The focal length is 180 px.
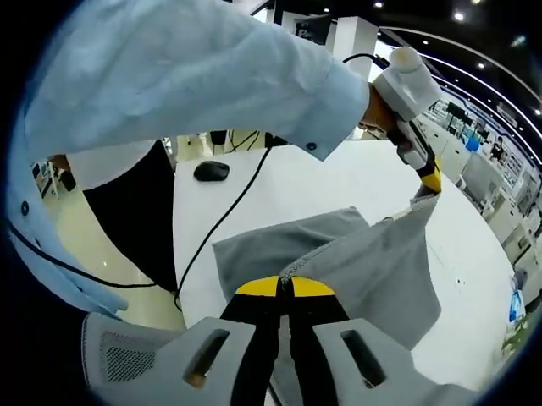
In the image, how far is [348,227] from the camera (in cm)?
36.4

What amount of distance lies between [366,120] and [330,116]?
0.060 metres

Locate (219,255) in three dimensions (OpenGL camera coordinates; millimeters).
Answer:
(-109, -104, -300)

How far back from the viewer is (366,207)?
0.426 metres

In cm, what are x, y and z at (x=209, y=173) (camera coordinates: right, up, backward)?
(-18.3, 6.4, -43.9)

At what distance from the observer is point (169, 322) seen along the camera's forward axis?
0.794m

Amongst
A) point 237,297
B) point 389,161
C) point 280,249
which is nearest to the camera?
point 237,297

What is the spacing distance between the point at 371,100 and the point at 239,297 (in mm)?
218

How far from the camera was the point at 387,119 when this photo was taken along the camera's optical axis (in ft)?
0.545

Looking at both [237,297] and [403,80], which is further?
[403,80]

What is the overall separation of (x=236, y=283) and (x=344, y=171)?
44.7 centimetres

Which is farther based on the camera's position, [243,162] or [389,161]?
[389,161]

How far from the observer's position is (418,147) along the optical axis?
159mm

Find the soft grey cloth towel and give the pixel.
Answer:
(373, 271)

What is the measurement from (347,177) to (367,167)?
0.132m

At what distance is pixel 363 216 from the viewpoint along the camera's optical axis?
40.1cm

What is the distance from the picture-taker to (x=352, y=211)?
0.405 m

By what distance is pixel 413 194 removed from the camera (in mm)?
496
